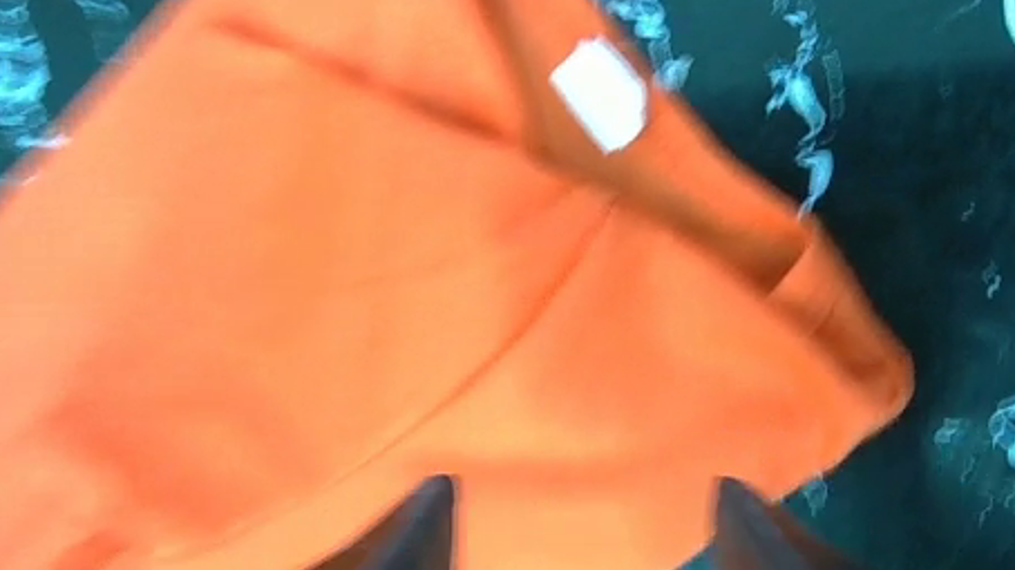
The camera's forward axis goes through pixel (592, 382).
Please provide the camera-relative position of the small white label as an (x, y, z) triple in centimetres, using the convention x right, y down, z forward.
(0.1, -7.9, 23.0)
